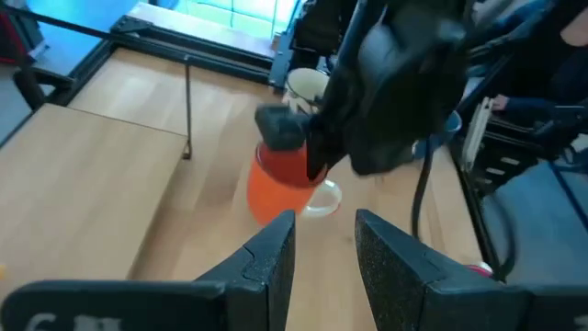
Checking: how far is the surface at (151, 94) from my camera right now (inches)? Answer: 20.6 inches
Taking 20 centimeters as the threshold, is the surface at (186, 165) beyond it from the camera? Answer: yes
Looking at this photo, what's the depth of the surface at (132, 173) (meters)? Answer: 0.376 meters
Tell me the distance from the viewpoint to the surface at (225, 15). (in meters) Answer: 2.088 meters
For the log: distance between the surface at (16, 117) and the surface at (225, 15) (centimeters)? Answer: 137.2 centimeters
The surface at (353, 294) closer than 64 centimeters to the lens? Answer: yes
